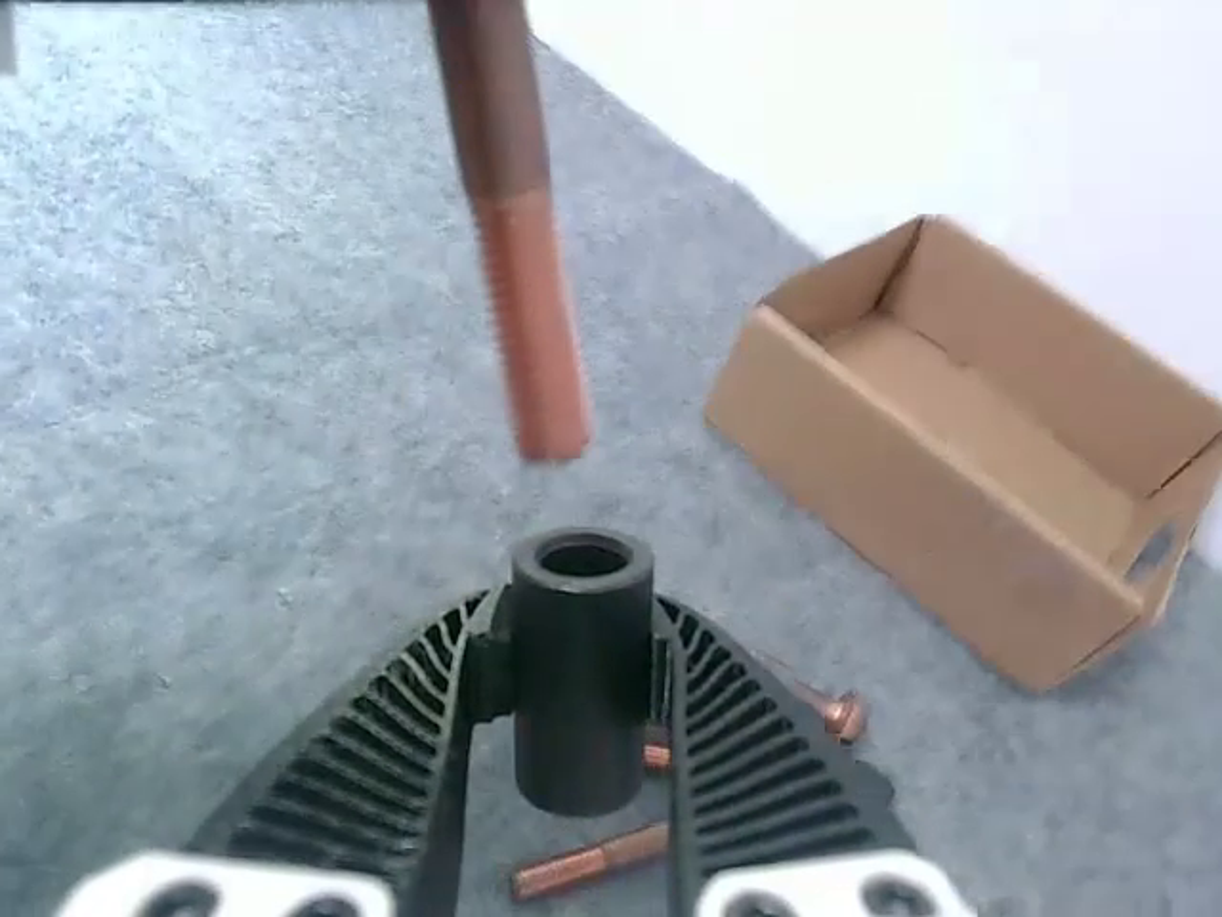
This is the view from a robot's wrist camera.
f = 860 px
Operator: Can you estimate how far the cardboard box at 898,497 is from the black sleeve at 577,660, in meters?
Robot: 0.259m
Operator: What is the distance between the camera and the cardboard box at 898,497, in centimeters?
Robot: 34.8cm
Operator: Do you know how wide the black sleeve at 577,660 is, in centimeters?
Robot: 2.0cm
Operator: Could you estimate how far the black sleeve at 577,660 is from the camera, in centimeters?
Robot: 11.6cm
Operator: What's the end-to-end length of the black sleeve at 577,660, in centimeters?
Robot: 4.2cm
